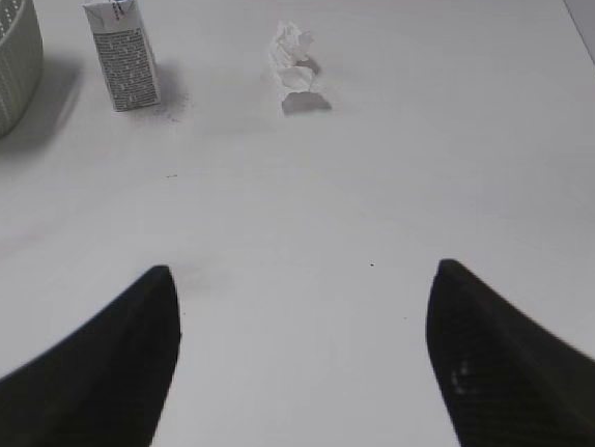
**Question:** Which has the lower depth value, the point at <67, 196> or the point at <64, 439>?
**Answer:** The point at <64, 439>

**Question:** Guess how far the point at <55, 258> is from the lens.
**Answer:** 14.6 inches

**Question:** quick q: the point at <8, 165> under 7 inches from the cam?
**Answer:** No

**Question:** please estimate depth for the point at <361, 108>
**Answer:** 18.3 inches

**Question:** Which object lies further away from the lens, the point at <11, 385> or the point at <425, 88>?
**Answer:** The point at <425, 88>

